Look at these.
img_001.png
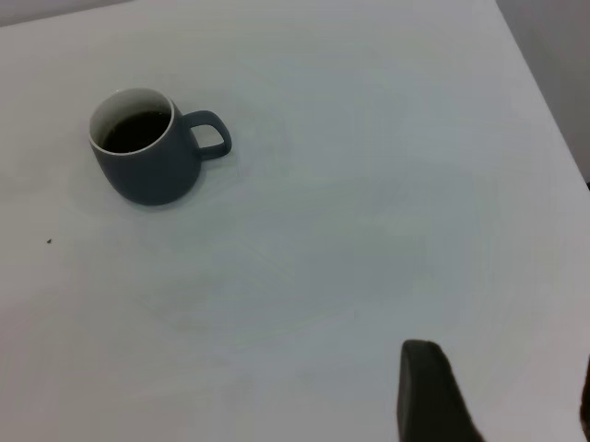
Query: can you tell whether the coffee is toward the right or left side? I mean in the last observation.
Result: left
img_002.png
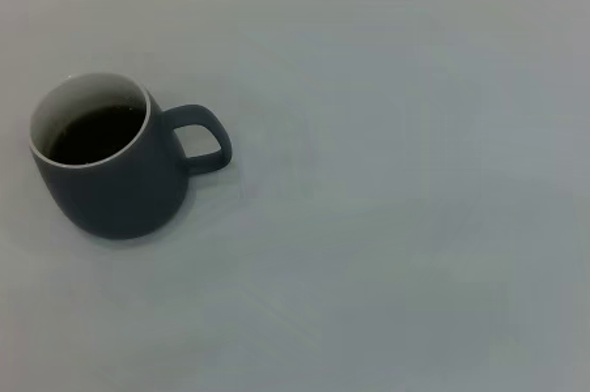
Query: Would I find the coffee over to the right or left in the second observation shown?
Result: left
